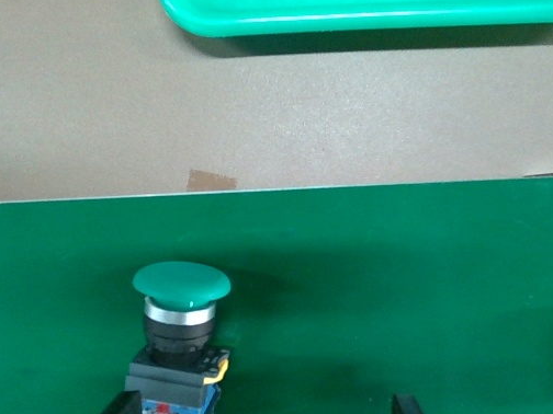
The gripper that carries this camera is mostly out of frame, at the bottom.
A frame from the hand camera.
I'm aiming for the green-capped button: left or right from here?
Answer: Left.
